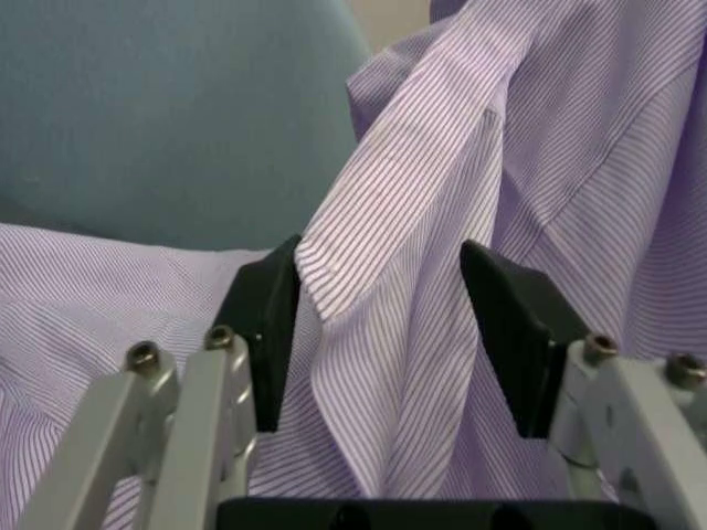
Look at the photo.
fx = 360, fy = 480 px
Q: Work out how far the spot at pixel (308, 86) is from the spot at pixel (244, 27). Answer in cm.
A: Around 9.9 centimeters
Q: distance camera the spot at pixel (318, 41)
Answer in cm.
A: Around 48.2 centimeters
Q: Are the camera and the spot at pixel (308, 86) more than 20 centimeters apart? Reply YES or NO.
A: YES
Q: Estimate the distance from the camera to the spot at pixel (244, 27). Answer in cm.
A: Around 42.0 centimeters
